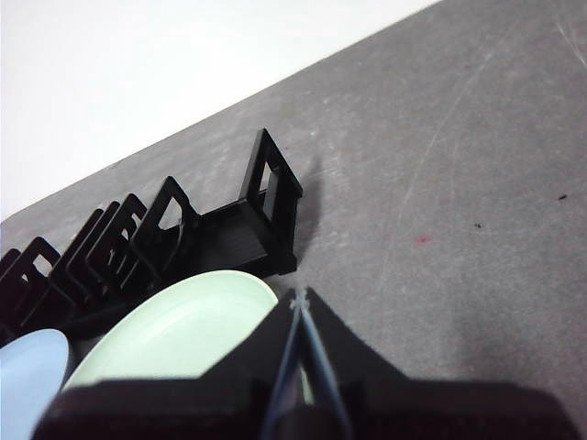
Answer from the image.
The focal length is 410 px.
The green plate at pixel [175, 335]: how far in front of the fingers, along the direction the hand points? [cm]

16.7 centimetres more.

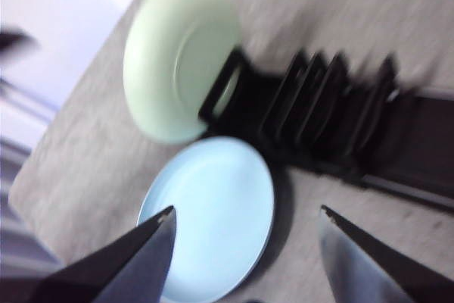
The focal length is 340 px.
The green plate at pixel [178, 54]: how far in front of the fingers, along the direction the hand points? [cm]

24.1 centimetres more.

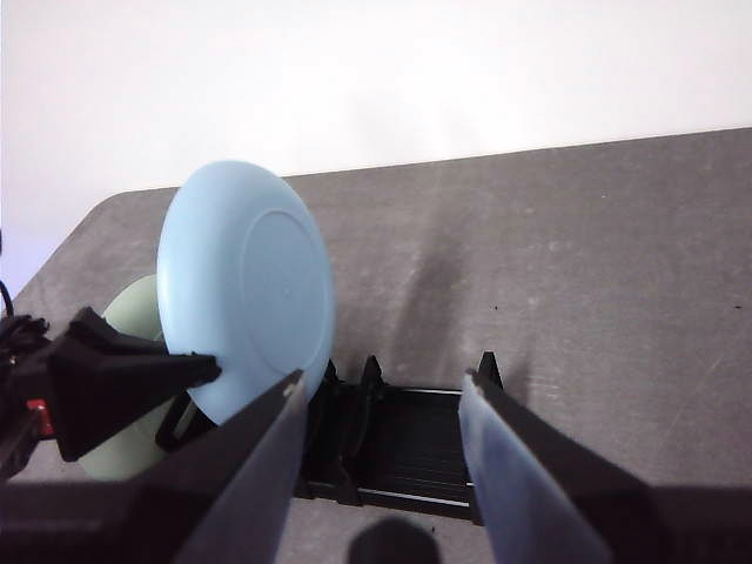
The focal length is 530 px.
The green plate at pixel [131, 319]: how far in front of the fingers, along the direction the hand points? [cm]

29.2 centimetres more.

